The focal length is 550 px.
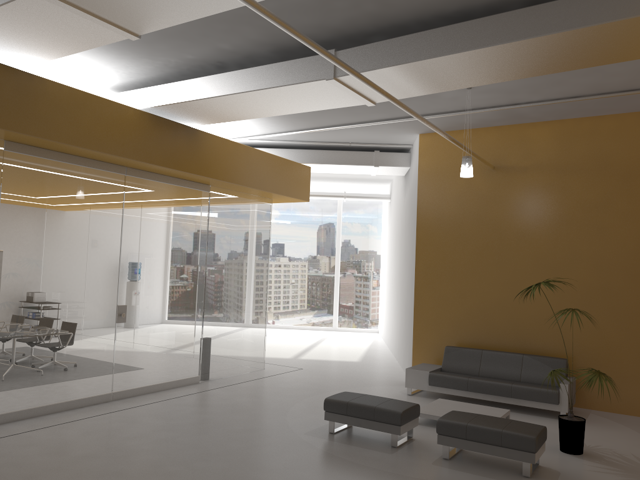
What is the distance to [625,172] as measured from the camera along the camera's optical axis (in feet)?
27.4

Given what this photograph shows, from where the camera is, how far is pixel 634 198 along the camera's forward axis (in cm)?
826

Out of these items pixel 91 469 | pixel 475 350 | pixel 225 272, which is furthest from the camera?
pixel 225 272

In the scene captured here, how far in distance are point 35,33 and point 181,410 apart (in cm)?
479

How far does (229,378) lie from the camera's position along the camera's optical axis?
378 inches

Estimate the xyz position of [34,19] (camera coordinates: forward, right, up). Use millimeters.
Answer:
(5080, -2621, 2019)

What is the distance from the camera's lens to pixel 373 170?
11738 millimetres

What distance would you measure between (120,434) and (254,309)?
14.3ft

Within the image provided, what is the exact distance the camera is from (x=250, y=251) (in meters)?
10.2

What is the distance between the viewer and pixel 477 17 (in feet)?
18.1

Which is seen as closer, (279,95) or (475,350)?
(279,95)

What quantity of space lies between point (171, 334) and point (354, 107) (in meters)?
4.56

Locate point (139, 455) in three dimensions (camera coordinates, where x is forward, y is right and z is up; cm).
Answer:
(554, -181, -216)

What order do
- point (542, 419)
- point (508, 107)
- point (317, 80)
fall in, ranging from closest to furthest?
point (317, 80)
point (542, 419)
point (508, 107)

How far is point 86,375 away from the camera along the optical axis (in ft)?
24.2

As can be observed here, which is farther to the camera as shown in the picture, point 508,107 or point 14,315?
point 508,107

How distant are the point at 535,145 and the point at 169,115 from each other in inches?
228

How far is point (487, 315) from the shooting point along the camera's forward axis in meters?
9.28

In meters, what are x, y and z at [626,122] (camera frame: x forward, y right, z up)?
(8.38, 4.64, 1.78)

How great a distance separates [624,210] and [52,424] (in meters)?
8.33

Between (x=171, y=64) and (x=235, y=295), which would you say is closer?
(x=171, y=64)

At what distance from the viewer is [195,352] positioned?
9071 millimetres

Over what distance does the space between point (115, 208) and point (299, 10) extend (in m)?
3.90
